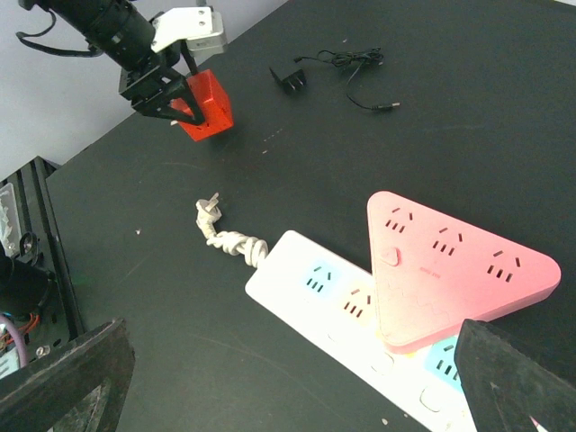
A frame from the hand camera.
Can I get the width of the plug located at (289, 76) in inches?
1.5 inches
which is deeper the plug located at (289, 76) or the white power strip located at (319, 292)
the plug
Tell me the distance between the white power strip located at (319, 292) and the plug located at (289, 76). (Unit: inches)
12.6 inches
